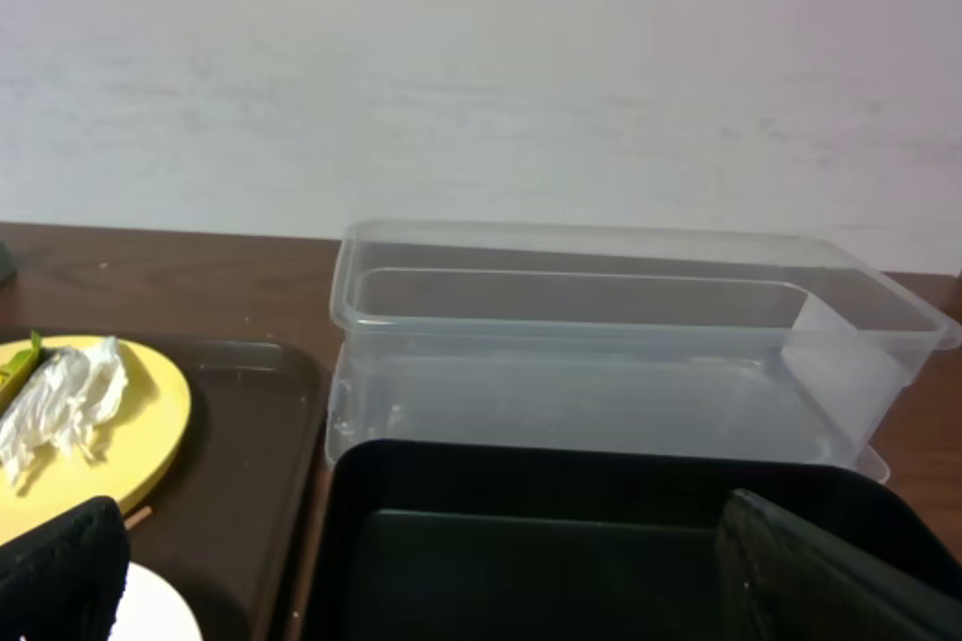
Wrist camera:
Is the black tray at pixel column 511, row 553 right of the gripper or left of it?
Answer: Right
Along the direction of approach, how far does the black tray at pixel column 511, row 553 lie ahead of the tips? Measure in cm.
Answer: 14.9 centimetres
